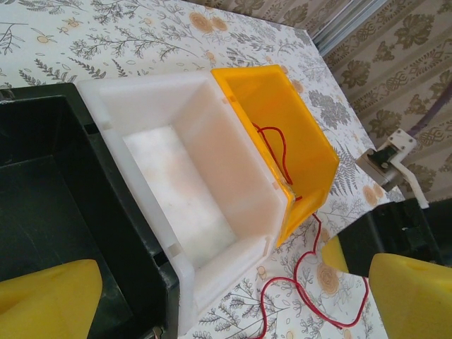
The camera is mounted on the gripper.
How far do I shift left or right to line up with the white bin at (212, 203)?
1.9 centimeters left.
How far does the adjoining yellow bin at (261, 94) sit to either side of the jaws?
3.9 centimeters right.
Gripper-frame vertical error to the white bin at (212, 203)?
8.4 centimeters down.
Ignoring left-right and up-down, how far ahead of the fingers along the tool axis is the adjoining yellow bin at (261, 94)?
28.3 centimeters.
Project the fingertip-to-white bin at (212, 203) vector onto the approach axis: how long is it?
17.4 centimeters.
